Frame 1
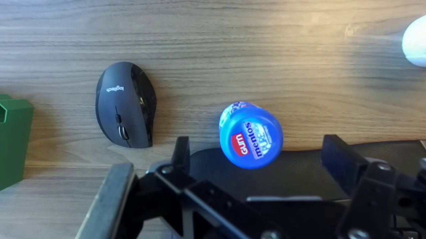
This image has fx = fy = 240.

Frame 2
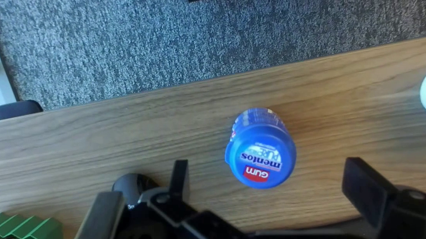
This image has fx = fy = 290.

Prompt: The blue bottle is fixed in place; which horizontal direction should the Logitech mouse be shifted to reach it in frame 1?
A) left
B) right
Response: B) right

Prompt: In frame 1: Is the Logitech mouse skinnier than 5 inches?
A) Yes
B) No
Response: A) Yes

